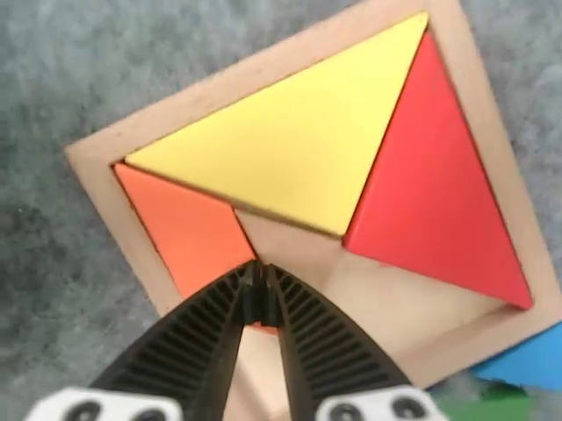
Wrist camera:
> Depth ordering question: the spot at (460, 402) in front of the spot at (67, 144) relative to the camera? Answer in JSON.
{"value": false}
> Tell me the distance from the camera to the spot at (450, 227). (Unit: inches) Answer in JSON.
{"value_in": 5.0}
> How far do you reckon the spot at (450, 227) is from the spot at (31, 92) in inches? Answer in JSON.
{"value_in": 5.3}
